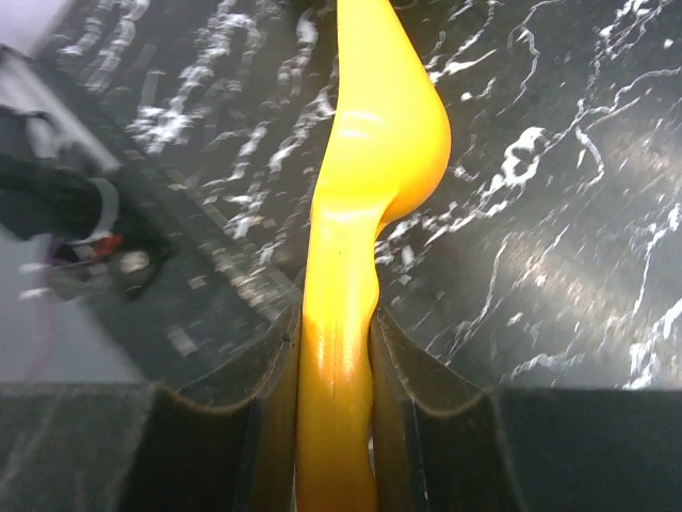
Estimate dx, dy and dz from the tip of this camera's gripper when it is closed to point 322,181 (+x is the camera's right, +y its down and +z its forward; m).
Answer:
(-0.005, -0.044, -0.018)

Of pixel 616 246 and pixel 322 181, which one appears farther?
pixel 616 246

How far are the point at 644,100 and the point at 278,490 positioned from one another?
0.32 metres

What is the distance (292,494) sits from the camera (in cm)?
10.3

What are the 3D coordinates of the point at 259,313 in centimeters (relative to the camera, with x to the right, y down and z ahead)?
(-6.7, 4.3, 34.2)

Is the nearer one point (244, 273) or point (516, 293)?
point (516, 293)

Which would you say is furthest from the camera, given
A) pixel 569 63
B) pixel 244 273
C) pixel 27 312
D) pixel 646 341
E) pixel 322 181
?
pixel 27 312

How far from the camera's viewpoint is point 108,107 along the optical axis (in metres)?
0.44

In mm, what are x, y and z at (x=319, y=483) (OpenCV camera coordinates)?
(-6, 57, 106)

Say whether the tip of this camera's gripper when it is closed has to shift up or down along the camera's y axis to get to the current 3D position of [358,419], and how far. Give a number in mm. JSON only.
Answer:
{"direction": "down", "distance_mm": 23}

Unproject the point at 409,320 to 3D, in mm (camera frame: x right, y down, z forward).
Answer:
(48, 43, 296)

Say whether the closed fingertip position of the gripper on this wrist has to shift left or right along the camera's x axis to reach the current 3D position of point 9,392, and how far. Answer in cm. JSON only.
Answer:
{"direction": "left", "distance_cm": 2.6}

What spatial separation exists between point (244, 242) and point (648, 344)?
293 mm

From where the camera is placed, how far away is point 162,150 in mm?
402

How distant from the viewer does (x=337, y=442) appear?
0.11 metres

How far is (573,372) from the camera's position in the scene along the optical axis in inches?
10.11

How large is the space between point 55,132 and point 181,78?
0.18 m

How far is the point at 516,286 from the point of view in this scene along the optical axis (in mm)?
276

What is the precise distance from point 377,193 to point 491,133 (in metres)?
0.20

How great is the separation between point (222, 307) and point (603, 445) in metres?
0.35

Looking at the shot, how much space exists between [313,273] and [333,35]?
30.0 cm

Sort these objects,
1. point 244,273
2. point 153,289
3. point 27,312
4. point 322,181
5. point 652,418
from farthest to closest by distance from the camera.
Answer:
1. point 27,312
2. point 153,289
3. point 244,273
4. point 322,181
5. point 652,418

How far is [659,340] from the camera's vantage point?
0.24 metres

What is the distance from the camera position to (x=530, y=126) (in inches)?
11.35

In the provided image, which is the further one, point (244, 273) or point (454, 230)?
point (244, 273)

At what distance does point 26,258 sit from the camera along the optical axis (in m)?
0.45

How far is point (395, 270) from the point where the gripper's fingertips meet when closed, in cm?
16.2
